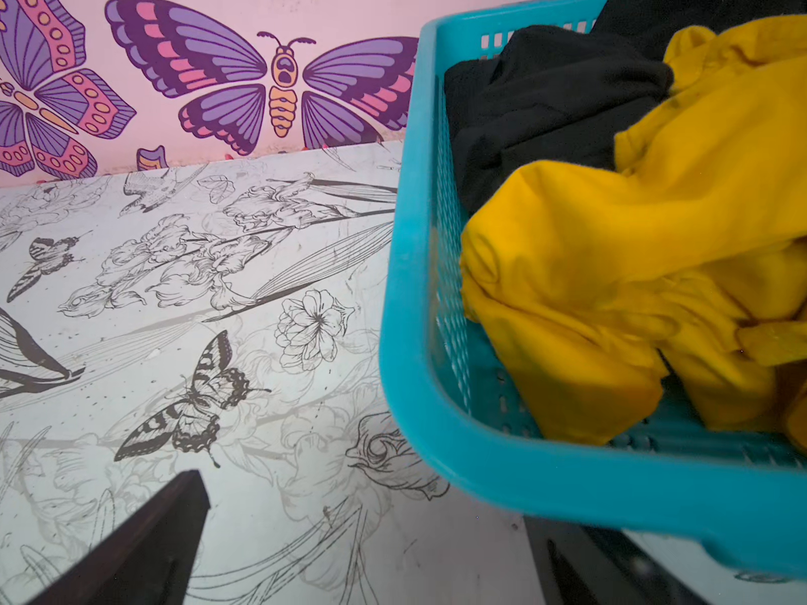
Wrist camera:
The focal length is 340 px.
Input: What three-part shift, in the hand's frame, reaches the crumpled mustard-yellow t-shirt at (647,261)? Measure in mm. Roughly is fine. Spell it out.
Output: Right: ninety-seven millimetres, up: forty-five millimetres, forward: forty-eight millimetres.
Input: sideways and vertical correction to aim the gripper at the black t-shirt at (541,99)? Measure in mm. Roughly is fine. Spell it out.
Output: Right: one hundred millimetres, up: ninety-five millimetres.
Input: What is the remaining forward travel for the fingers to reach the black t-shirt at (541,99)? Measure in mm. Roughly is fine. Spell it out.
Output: One hundred fifty-eight millimetres.
